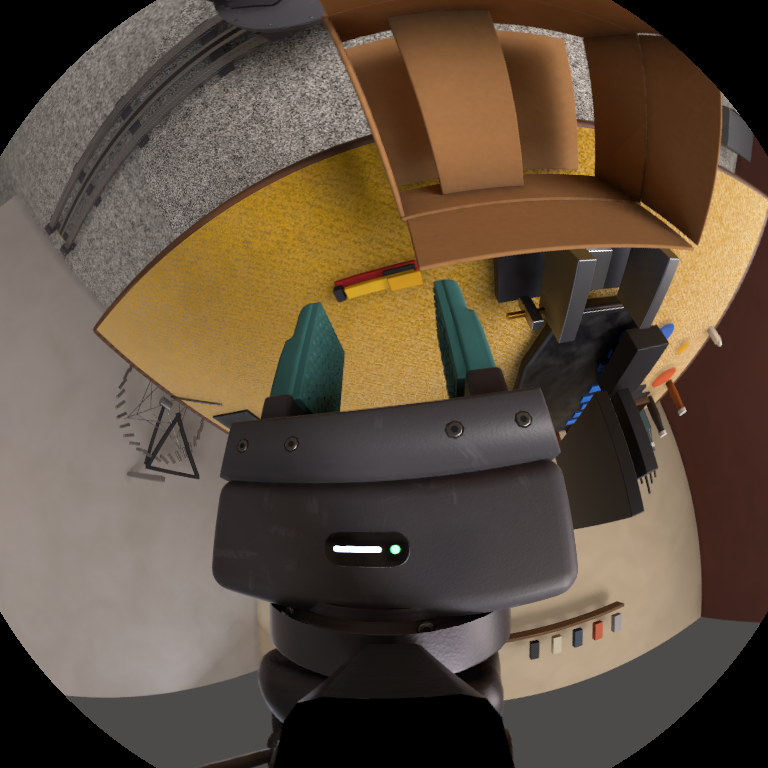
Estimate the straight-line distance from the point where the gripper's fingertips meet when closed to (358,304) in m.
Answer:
0.295

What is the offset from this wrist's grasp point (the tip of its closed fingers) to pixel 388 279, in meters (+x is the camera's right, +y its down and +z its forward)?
(0.006, -0.106, 0.207)

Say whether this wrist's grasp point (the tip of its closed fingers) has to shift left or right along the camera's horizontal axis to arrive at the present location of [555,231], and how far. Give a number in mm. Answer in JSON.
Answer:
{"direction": "right", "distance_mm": 108}

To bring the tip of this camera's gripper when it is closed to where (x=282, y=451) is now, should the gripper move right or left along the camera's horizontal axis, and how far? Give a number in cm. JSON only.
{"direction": "left", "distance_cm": 2.8}

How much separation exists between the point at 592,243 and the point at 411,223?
0.127 metres

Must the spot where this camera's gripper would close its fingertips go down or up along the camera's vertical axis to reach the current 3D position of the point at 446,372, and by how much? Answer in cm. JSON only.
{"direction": "down", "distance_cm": 2.6}

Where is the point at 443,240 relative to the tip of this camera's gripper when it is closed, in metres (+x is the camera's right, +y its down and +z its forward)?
(0.037, -0.058, 0.020)

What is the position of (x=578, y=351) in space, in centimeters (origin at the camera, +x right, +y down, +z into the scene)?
(39.3, -6.6, 44.2)

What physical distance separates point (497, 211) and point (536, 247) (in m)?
0.059

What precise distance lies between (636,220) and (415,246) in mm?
188

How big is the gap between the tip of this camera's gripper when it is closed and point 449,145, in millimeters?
170

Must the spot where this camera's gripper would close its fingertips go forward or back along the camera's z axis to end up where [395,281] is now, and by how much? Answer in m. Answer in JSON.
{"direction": "forward", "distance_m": 0.210}

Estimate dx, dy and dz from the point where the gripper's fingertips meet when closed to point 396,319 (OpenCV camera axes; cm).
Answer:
(2.1, -7.5, 30.5)

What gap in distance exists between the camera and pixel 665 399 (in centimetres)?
153.5

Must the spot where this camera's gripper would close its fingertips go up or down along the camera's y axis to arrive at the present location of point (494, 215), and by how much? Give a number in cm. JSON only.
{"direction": "up", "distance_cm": 8.8}

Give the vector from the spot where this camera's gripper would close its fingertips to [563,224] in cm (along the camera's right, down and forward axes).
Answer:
(12.0, -7.5, 0.1)

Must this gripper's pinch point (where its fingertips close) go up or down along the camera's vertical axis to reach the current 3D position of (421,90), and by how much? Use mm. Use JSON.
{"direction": "up", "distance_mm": 187}

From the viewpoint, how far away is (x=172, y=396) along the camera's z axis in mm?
614

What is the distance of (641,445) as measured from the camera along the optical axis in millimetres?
329

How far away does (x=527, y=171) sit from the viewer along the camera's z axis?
21.9cm
